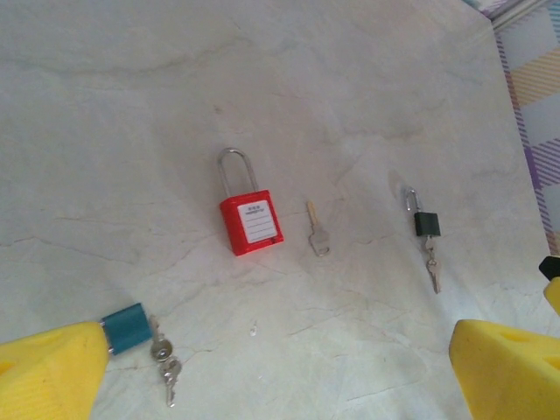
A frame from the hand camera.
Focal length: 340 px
Would an on-camera flash light the small blue padlock at (123,326) more strongly than the loose silver key at (318,237)?
Yes.
If the image were rotated by 180 degrees, would the loose silver key at (318,237) lie to the left or right of the black padlock at (426,224)?
Right.
If a second camera were placed far out along the first camera's view direction, facing back at it, which object would it see as closer, the small blue padlock at (123,326) or the black padlock at (426,224)?
The black padlock.
Turned a quarter turn clockwise, would the black padlock at (426,224) sit above the red padlock at (250,222) in the picture?
No.
A gripper sweeps horizontally across the image from the left edge to the right edge. Which does it pass first, the small blue padlock at (123,326) or the loose silver key at (318,237)?
The small blue padlock.
Would pulling the small blue padlock at (123,326) toward the red padlock at (250,222) mean dragging it to the right in the image?
Yes.
